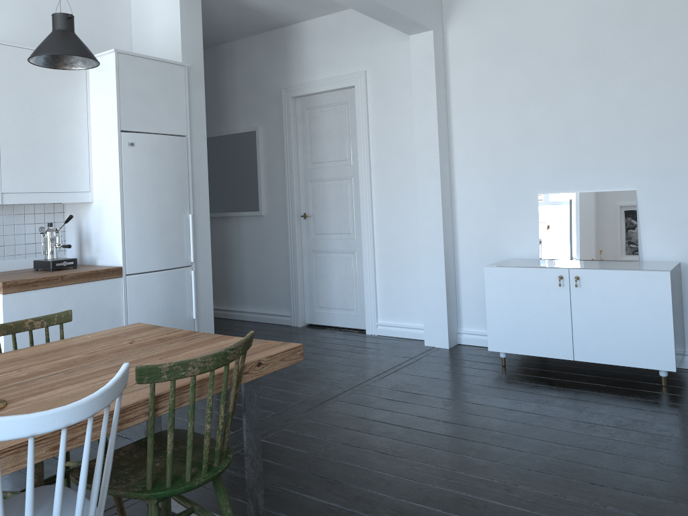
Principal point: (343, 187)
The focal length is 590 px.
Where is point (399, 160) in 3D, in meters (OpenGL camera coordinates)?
(0.50, 0.25, -5.37)

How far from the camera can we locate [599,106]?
438 cm

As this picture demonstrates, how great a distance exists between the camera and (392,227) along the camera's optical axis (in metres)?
5.41

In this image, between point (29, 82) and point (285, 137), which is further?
point (285, 137)

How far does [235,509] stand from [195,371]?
108 cm

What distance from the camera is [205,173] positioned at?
4773 mm

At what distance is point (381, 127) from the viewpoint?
5478 mm

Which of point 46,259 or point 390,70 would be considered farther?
point 390,70

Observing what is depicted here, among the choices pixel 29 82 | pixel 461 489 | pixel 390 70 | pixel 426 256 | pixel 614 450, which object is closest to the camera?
pixel 461 489

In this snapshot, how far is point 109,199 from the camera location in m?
4.11

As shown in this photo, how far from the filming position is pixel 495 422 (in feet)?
10.6

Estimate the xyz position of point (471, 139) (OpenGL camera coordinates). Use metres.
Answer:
(1.07, 0.40, -4.96)

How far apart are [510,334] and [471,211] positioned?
1.14m

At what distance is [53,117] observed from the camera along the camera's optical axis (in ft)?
13.2

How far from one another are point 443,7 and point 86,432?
452cm

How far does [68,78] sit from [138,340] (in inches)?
95.6

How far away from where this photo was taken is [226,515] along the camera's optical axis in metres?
1.92

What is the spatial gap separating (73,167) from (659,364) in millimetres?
4055

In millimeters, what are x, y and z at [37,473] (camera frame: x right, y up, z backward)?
(-1087, -1015, -2101)

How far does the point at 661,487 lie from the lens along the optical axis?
2.46m

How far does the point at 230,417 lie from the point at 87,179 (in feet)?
9.32

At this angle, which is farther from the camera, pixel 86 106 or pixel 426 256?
pixel 426 256

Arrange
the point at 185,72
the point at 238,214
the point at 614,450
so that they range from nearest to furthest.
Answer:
the point at 614,450 → the point at 185,72 → the point at 238,214
